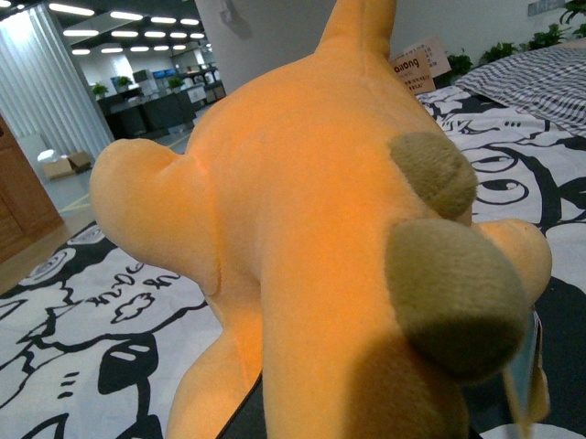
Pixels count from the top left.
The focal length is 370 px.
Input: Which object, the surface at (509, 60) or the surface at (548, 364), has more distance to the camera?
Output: surface at (509, 60)
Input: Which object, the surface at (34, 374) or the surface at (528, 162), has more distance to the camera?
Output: surface at (528, 162)
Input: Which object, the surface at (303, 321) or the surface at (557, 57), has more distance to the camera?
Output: surface at (557, 57)
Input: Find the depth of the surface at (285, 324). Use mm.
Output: 66
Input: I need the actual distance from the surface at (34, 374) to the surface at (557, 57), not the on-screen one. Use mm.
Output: 1520
